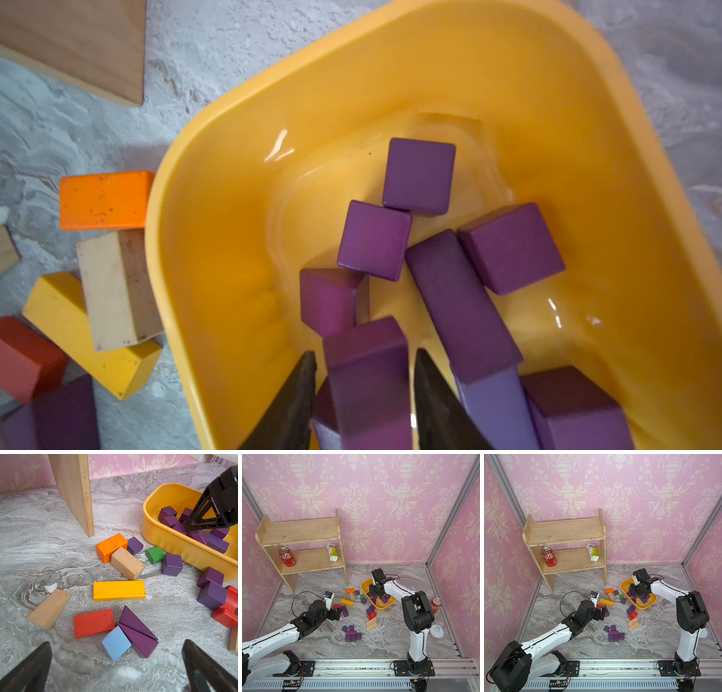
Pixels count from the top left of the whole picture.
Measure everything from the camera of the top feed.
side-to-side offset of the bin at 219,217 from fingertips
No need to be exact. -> left by 66 millimetres
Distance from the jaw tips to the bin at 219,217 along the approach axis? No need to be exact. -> 42 millimetres
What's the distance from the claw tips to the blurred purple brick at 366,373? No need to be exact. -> 10 millimetres
